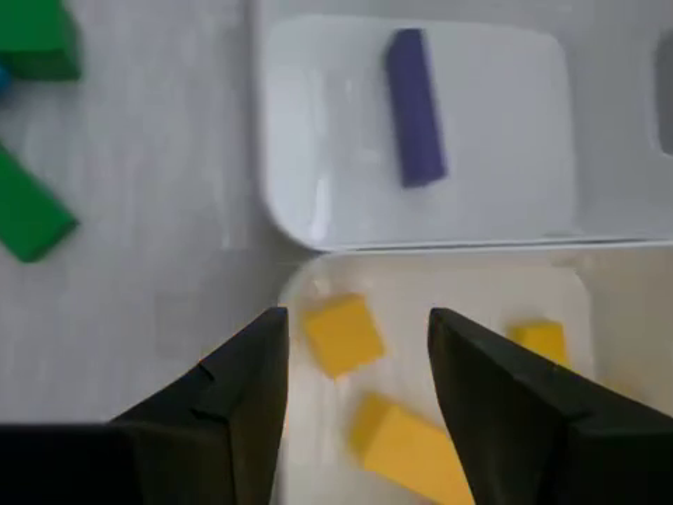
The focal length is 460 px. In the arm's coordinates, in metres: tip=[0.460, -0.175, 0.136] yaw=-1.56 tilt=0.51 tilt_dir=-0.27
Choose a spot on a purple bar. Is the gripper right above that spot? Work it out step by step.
Purple bar: at (415, 108)
Spot straight below the gripper: (297, 319)
Error right in the image ≈ 0.060 m
Error up in the image ≈ 0.107 m
Image right, in the arm's axes = (cos(yaw), sin(yaw)) = (cos(-1.56), sin(-1.56)) = (0.011, -1.000)
Image up, in the arm's axes = (-sin(yaw), cos(yaw)) = (1.000, 0.011)
Move = error right × image right + error up × image up = 0.060 × (0.011, -1.000) + 0.107 × (1.000, 0.011) = (0.108, -0.059) m
Target = tip + move = (0.460, -0.175) + (0.108, -0.059) = (0.568, -0.234) m
Distance to move = √(0.108² + (-0.059)²) = 0.123 m
Lined up (within 0.02 m)? 0.123 ≥ 0.02, so no
